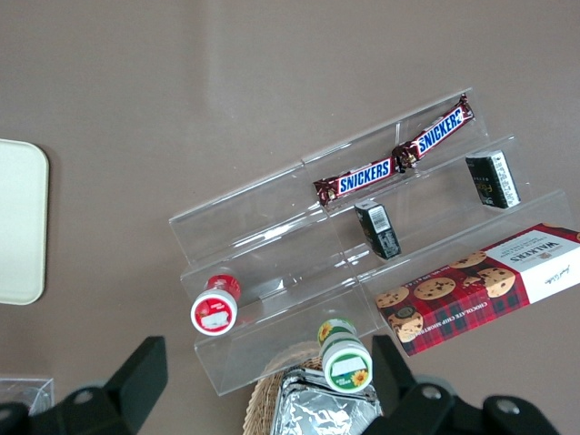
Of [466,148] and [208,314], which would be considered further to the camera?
[466,148]

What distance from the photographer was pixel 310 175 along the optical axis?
22.61 inches

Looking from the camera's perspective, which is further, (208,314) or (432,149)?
(432,149)

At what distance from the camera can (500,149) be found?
0.47 metres

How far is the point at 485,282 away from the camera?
37.3 centimetres

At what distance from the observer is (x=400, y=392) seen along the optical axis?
106 mm

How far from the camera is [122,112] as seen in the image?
55.1cm

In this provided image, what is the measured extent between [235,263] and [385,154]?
0.30 meters

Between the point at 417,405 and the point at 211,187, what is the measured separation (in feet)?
1.67

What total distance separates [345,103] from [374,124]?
5.6cm

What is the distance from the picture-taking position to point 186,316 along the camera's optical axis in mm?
600

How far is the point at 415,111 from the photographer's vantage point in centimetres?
57.0

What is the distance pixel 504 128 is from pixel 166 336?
0.65 meters

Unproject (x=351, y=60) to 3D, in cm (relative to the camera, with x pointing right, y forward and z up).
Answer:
(9.5, 55.4, 24.2)

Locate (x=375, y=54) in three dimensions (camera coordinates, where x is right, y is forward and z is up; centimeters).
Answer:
(13.2, 55.5, 25.2)

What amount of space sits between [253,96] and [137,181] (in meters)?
0.22

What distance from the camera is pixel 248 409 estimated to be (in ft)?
1.80

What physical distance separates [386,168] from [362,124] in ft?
0.34

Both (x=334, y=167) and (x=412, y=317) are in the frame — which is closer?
(x=412, y=317)

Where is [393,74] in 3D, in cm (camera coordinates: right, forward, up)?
(16.1, 56.1, 22.4)

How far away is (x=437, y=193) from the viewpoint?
59.3 cm
